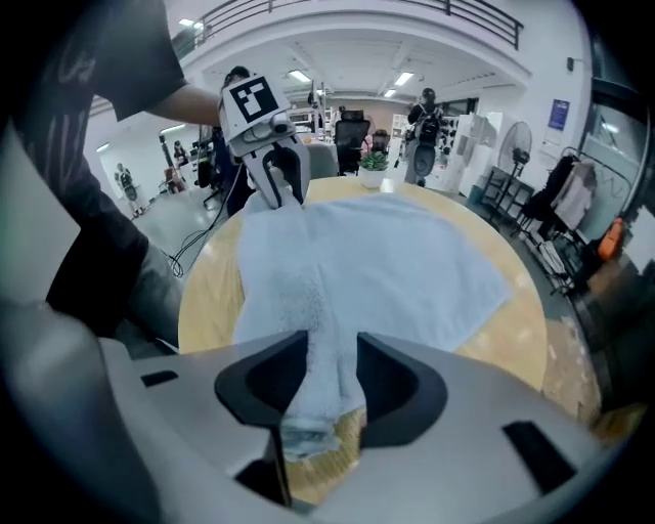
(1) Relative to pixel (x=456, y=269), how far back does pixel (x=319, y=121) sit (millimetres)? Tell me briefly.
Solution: The front-to-back separation from pixel (x=456, y=269) back to pixel (x=319, y=121) is 1864 mm.
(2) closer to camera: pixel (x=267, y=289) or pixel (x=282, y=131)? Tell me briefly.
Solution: Of pixel (x=267, y=289) and pixel (x=282, y=131), the lower depth value goes to pixel (x=267, y=289).
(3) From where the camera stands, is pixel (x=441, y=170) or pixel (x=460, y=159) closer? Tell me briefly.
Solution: In the comparison between pixel (x=441, y=170) and pixel (x=460, y=159), the closer to the camera is pixel (x=460, y=159).
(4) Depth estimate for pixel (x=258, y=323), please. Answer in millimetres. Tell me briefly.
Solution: The camera is separated from pixel (x=258, y=323) by 119 mm.
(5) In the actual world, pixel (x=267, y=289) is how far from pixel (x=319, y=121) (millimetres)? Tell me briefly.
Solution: Between pixel (x=267, y=289) and pixel (x=319, y=121), the distance is 2978 mm.
